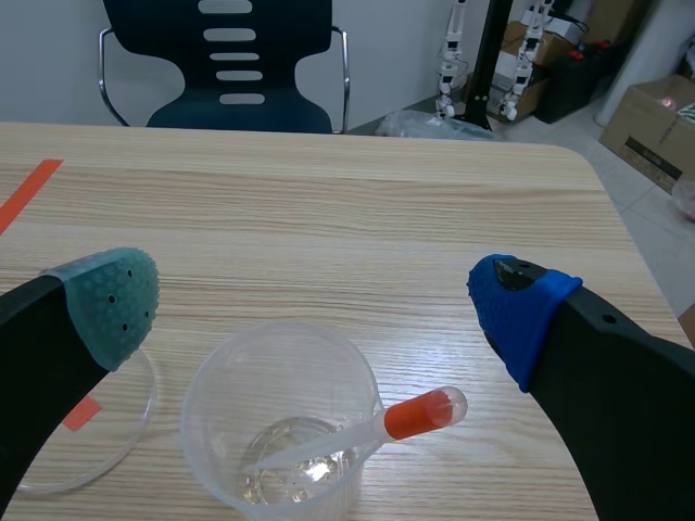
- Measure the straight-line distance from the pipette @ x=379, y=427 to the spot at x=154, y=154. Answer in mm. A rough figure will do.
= 374
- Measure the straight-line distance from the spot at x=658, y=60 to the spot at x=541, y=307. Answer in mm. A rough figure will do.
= 2029
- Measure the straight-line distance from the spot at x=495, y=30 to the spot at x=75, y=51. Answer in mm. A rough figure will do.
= 1240
